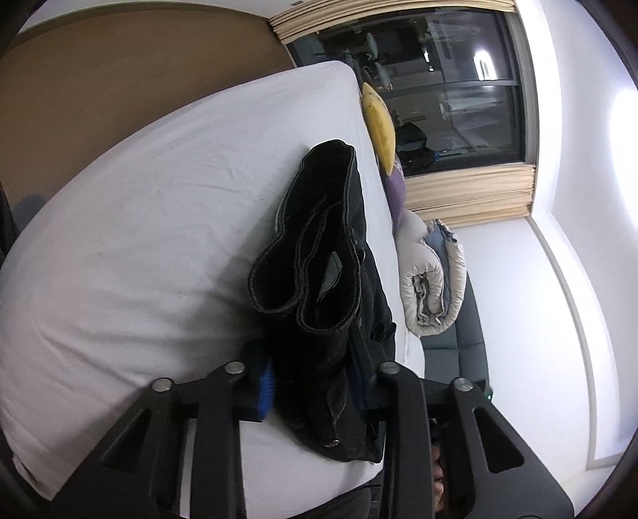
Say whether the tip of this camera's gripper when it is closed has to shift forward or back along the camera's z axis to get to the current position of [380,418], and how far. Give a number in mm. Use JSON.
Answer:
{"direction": "back", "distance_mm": 64}

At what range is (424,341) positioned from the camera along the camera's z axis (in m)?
2.005

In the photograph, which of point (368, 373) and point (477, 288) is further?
point (477, 288)

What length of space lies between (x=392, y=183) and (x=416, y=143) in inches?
68.81

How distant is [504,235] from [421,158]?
1406mm

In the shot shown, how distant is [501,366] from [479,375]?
307 mm

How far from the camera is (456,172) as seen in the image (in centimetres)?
210.6

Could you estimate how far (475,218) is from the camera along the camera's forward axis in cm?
234.4

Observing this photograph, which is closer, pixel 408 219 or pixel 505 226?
pixel 408 219

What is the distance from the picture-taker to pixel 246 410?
0.211 ft

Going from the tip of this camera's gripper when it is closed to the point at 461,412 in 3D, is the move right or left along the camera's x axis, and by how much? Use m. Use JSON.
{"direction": "right", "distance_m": 0.045}

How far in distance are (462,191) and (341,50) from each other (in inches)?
85.14

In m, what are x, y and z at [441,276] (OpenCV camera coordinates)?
(0.823, 0.100, 1.404)

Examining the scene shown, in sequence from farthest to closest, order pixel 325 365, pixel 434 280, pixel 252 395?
pixel 434 280, pixel 325 365, pixel 252 395

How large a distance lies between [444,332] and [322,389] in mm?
2336

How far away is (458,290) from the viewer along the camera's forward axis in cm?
147.0

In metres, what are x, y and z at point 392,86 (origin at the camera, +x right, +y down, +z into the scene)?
(1.029, -2.205, 2.413)

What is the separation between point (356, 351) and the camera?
0.301ft

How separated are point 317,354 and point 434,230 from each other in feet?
5.640

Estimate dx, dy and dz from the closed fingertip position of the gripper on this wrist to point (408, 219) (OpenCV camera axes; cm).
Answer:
(69.3, -33.1, 151.0)

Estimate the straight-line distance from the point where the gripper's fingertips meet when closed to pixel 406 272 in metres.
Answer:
1.371

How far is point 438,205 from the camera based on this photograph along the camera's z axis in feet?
7.787

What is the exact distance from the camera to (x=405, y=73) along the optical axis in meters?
2.349

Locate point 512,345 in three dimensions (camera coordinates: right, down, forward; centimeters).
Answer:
(191.6, 80.8, 165.2)

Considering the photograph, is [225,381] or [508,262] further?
[508,262]

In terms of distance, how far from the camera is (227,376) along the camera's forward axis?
2.95 inches

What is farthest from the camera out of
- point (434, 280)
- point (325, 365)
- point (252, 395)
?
point (434, 280)
